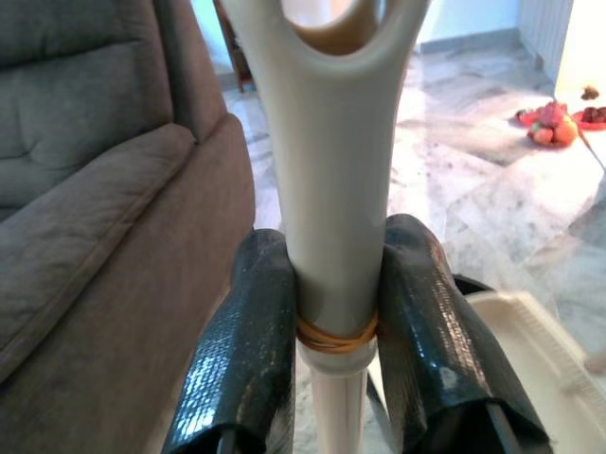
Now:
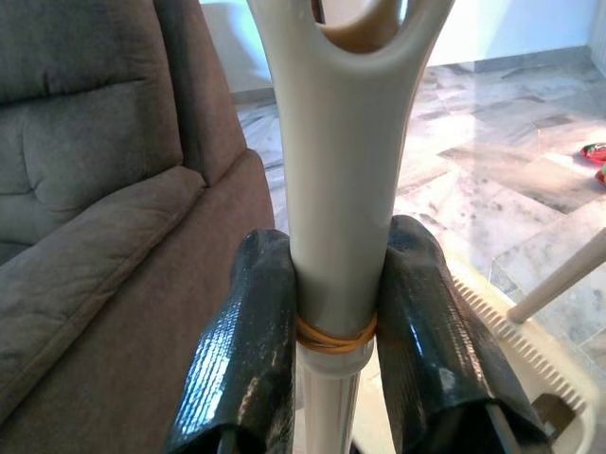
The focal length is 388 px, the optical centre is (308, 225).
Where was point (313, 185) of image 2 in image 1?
moved
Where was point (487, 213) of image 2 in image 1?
[439, 171]
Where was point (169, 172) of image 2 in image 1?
[164, 127]
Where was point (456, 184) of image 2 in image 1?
[412, 149]
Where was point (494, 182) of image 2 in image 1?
[444, 145]
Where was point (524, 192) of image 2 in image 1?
[469, 152]
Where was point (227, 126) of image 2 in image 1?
[212, 88]
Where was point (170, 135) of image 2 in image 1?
[164, 94]
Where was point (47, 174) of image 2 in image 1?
[45, 133]
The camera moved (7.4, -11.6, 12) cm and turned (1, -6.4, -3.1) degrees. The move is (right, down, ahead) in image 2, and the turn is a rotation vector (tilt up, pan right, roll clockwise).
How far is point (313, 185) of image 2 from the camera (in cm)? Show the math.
In image 1: it moved, so can't triangulate
Estimated depth: about 6.8 cm
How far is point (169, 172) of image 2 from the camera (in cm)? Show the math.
In image 1: (164, 127)
Lens distortion: small
With the camera's turn undone = (164, 127) rotated by (-1, 6.4, 3.1) degrees = (217, 131)
Shift in x = 217 - 169 = 48 px
Pixels from centre = 217 - 308 = -91 px
Depth = (focal length * move right - pixels from centre * move ahead) / shift = (388 * 7.4 - (-91) * 12) / 48 = (2871.2 - (-1092)) / 48 = 3963.2 / 48 = 82.6 cm
